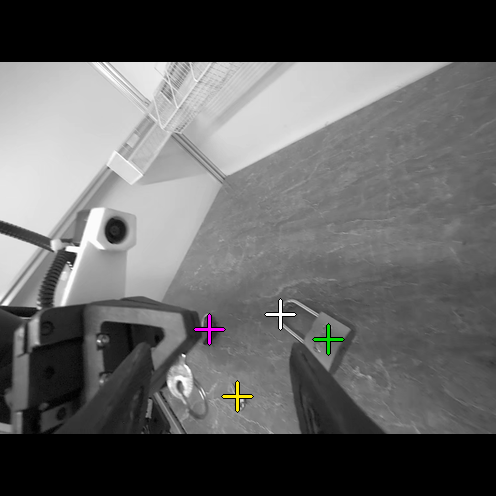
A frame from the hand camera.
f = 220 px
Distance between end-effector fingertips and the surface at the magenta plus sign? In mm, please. 408 mm
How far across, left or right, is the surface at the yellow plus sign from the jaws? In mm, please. right: 29 mm
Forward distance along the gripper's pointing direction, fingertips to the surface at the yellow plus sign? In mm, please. 141 mm
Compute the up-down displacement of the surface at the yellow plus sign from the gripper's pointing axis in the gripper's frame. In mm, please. down: 293 mm
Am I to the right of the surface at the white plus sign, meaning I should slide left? no
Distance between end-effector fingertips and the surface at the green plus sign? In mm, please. 247 mm
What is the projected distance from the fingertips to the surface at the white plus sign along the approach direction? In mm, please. 210 mm
